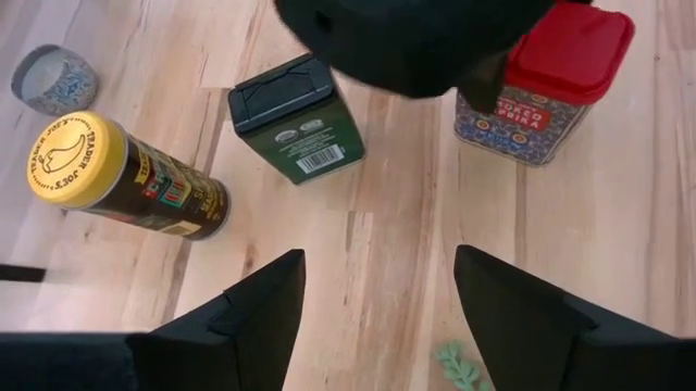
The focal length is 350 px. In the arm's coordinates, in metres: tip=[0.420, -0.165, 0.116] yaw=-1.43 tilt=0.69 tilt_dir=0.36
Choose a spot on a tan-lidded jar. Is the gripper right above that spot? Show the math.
Tan-lidded jar: at (100, 174)
Where the gripper would land: (403, 288)
Gap right in the image: about -0.134 m
Gap up in the image: about 0.047 m
Image right, in the arm's axes = (cos(yaw), sin(yaw)) = (cos(-1.43), sin(-1.43)) = (0.140, -0.990)
Image up, in the arm's axes = (-sin(yaw), cos(yaw)) = (0.990, 0.140)
Move = gap right * image right + gap up * image up = -0.134 * (0.140, -0.990) + 0.047 * (0.990, 0.140) = (0.028, 0.139) m
Goal = tip + move = (0.420, -0.165) + (0.028, 0.139) = (0.448, -0.026) m
Distance to move = sqrt(0.028^2 + 0.139^2) = 0.142 m
Lined up (within 0.02 m)? 0.142 >= 0.02, so no
